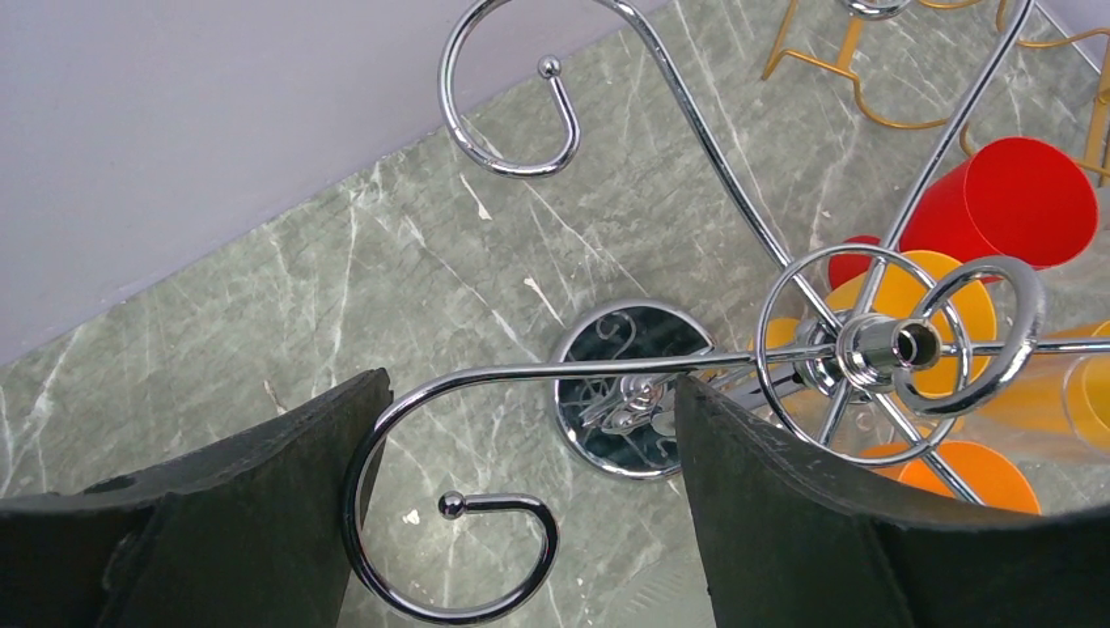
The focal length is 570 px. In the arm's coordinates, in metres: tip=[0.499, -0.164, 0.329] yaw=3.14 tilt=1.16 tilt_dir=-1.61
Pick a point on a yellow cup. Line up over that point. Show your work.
Yellow cup: pixel (984, 326)
Spot straight below the gripper: (520, 444)
Gap right in the picture ~ 0.267 m
Gap up in the picture ~ 0.061 m
Picture right, in the arm's axes = (cos(yaw), sin(yaw)) = (cos(3.14), sin(3.14)) = (-1.000, 0.002)
Picture up, in the arm's axes = (-sin(yaw), cos(yaw)) = (-0.002, -1.000)
Move = gap right * picture right + gap up * picture up = 0.267 * (-1.000, 0.002) + 0.061 * (-0.002, -1.000) = (-0.267, -0.060) m
Target = tip + move = (0.499, -0.164) + (-0.267, -0.060) = (0.232, -0.224) m
Distance to move = sqrt((-0.267)**2 + (-0.060)**2) = 0.274 m
Lined up before the move (within 0.02 m)? 0.274 >= 0.02, so no
